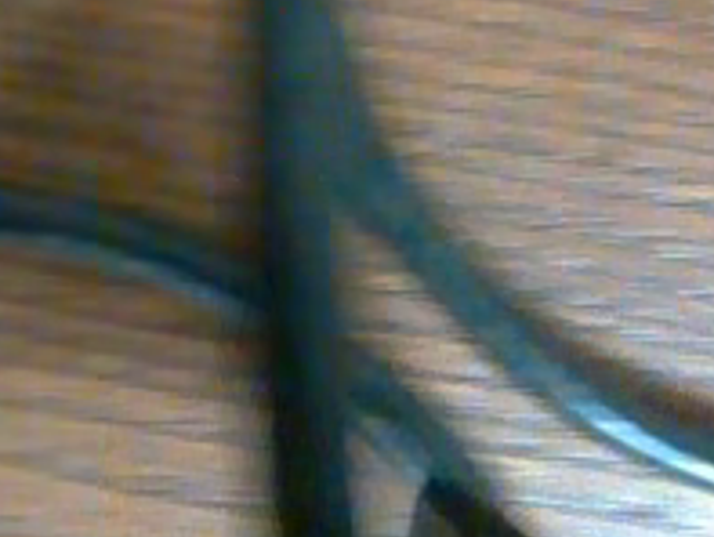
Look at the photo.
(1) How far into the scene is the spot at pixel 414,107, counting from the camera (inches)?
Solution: 4.7 inches
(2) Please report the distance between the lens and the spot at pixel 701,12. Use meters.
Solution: 0.121 meters
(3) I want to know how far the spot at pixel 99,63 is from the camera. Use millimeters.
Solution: 113 millimeters
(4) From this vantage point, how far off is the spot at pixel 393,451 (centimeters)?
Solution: 12.3 centimeters
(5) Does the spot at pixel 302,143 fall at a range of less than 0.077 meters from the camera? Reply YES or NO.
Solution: NO
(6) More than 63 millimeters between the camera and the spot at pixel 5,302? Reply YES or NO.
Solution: YES
